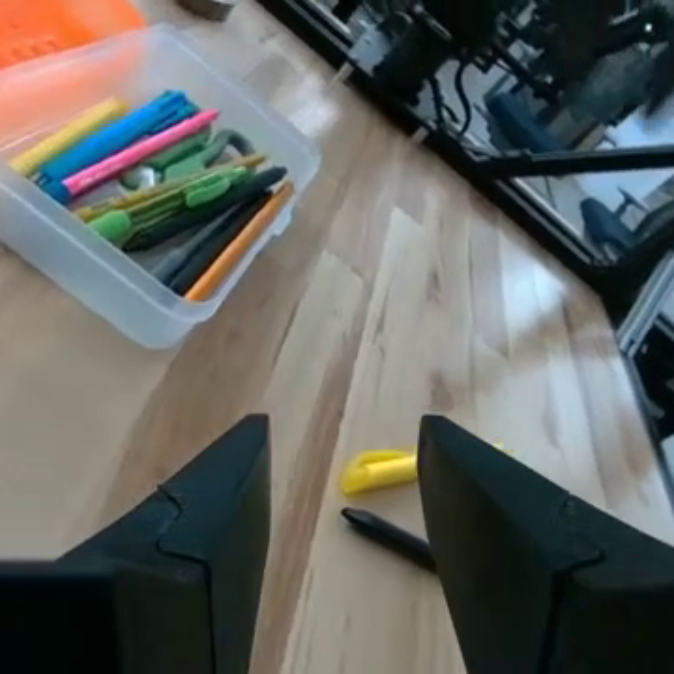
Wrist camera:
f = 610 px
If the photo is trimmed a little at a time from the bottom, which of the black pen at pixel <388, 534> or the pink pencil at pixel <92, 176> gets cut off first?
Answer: the black pen
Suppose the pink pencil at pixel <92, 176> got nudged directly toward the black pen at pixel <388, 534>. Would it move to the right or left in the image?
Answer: right
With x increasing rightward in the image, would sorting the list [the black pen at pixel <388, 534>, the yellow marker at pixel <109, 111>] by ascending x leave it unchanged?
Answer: no
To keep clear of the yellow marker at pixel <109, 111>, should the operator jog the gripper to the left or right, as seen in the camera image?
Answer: right
